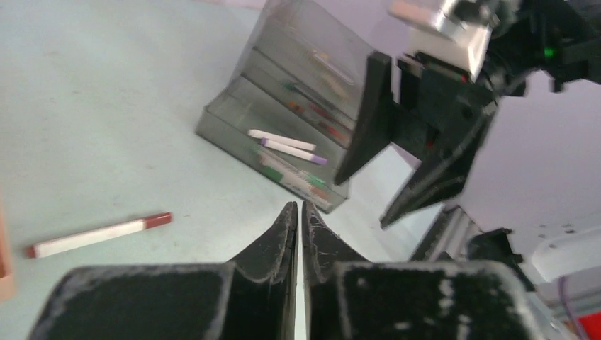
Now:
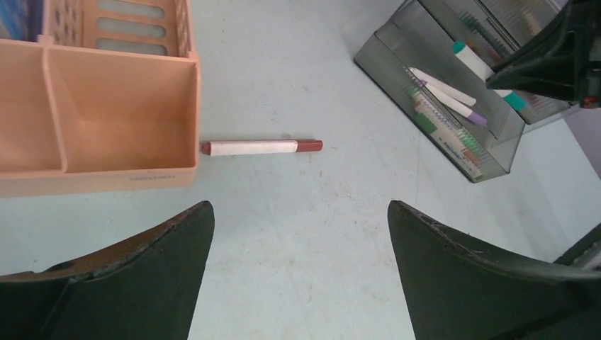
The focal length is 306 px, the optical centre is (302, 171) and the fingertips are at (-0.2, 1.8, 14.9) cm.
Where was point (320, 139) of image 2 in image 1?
[170, 211]
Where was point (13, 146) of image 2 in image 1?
out of view
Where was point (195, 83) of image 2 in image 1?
out of view
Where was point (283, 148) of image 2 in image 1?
[128, 229]
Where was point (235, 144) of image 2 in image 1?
[69, 239]
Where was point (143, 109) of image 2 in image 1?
out of view
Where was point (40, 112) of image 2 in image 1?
out of view
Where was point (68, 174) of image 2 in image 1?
out of view
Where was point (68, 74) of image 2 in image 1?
out of view
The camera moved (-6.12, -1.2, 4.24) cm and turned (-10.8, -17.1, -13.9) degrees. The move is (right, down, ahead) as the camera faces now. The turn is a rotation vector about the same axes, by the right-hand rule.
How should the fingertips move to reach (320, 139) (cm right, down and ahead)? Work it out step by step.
Same point in image 1: (170, 211)
Lens distortion: small
With the camera's turn undone = (170, 211) rotated by (10.8, 17.1, 13.9) degrees = (269, 133)
Shift in x = 269 - 320 = -51 px
Pixels from centre = 269 - 302 = -33 px
Depth = (focal length × move right - pixels from centre × move ahead) / shift = (306 × (-6.12) - (-33) × 4.24) / (-51) = (-1872.72 - (-139.92)) / (-51) = -1732.8 / (-51) = 34.0 cm
Right of the camera = (x - centre x) × depth / focal length = (320 - 302) × 34.0 / 306 = 2.0 cm
Down from the camera = (y - centre y) × depth / focal length = (139 - 171) × 34.0 / 306 = -3.6 cm
Offset = (right, down, depth) - fingertips = (2.0, -3.6, 34.0) - (-0.2, 1.8, 14.9) = (2.2, -5.4, 19.1) cm
Between the fingers? no
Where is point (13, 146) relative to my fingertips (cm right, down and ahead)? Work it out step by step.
Same point in image 1: out of view, so can't triangulate
Estimated depth ≈ 20.6 cm
Right of the camera ≈ -19.7 cm
Down from the camera ≈ -1.7 cm
Offset = (right, down, depth) - fingertips = (-19.7, -1.7, 20.6) - (-0.2, 1.8, 14.9) = (-19.5, -3.5, 5.7) cm
Between the fingers? no
